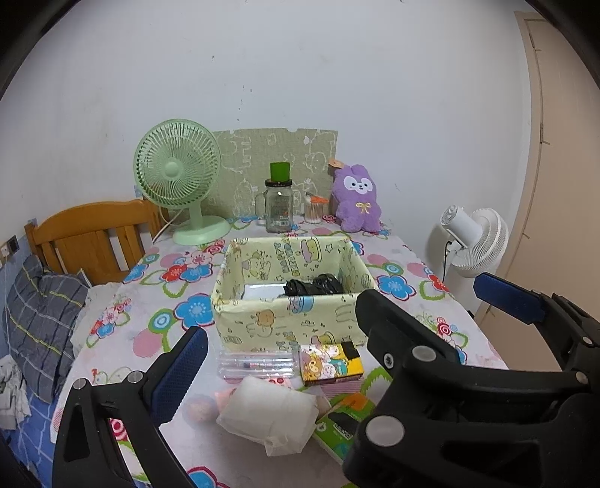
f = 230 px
Seen from the camera, which is farther off, the point at x=420, y=181 or the point at x=163, y=382? Reply in plain English. -> The point at x=420, y=181, it's more distant.
Distance of the point at x=254, y=104 from the lens? Reply in plain English. -> 55.2 centimetres, roughly.
Range to the point at x=194, y=292? Reply in plain English. -> Around 39.6 centimetres.
checking depth order, the point at x=382, y=97 or the point at x=113, y=264 nearer the camera? Reply in plain English. -> The point at x=382, y=97 is in front.
Is the point at x=492, y=285 nearer than 6 centimetres to the camera or not? Reply YES or NO. -> NO
How far would I have to move to get from the point at x=254, y=104 to the point at x=194, y=292 in a straight line? Reply in plain English. -> Straight line: 54.6 centimetres.
